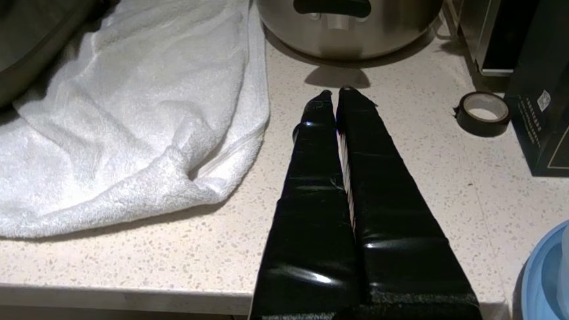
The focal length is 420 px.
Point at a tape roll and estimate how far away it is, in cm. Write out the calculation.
Position in the image: (478, 101)
Opposite edges: (460, 102), (506, 126)
Span in pixels = √((506 − 460)² + (126 − 102)²) = 52 px
Physical span ≈ 5.1 cm
Depth = focal length × physical span / span in pixels = 420 × 5.1 / 52 = 41.2 cm
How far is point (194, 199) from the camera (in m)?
0.360
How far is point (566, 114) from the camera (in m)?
0.349
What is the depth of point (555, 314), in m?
0.294
